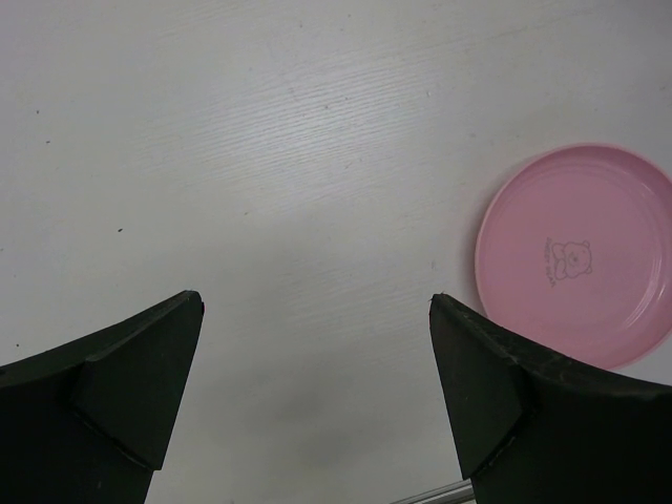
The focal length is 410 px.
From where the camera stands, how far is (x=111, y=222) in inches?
13.95

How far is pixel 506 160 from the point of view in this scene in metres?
0.366

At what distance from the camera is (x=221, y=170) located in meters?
0.356

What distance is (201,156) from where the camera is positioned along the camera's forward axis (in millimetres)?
355

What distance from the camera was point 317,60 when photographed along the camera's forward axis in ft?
1.162

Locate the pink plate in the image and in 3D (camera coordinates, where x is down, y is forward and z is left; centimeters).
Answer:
[578, 252], at (-0.3, 36.9, -22.6)

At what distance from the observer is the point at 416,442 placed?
0.377 m

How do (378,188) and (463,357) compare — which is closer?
(463,357)

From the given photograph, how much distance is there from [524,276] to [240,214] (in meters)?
0.258

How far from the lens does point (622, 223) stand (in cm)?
36.8

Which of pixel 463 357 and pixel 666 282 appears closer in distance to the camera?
pixel 463 357

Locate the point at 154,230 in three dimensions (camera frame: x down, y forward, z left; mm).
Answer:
(-22, 356, 150)

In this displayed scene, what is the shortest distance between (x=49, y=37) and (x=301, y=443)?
41.3 centimetres

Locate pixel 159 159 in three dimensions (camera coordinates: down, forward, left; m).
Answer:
(-0.083, 0.353, 0.145)

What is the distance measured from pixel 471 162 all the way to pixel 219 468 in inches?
14.05

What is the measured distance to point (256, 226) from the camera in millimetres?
360

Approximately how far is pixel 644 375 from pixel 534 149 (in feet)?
0.772

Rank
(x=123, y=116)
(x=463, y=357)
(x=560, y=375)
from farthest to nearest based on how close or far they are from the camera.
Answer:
1. (x=123, y=116)
2. (x=463, y=357)
3. (x=560, y=375)
